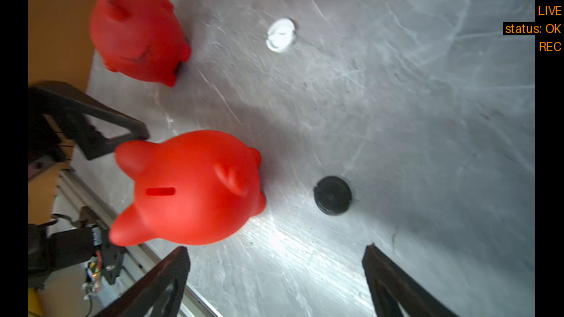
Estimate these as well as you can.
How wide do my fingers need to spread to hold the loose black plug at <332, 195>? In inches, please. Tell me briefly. Around 1.4 inches, I'd say.
